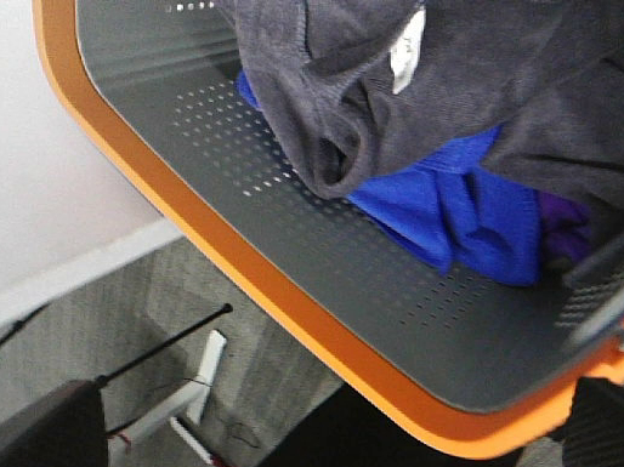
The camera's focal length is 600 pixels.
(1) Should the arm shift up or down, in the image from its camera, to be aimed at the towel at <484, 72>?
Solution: Up
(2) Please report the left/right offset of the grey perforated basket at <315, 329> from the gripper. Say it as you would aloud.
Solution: Left: one centimetre
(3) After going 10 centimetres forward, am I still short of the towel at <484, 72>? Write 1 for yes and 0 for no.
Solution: 1
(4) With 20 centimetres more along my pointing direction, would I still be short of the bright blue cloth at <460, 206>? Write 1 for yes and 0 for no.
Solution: 1
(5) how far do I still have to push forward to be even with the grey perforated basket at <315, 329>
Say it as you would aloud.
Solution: Twenty centimetres
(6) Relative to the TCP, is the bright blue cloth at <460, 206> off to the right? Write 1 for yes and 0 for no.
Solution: 1
